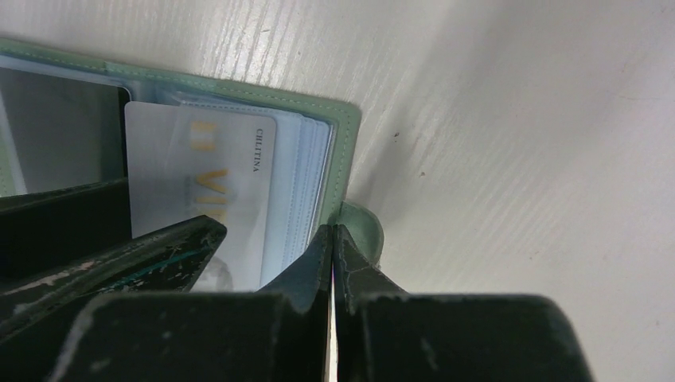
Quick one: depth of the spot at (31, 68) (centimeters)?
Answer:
About 13.9cm.
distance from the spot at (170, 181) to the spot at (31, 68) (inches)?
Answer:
About 2.9in.
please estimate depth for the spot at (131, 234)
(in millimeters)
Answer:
About 141mm.
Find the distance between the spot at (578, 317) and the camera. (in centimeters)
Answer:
About 16.8cm.
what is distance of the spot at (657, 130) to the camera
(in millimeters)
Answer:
About 134mm.
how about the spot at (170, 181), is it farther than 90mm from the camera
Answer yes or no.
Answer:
Yes.
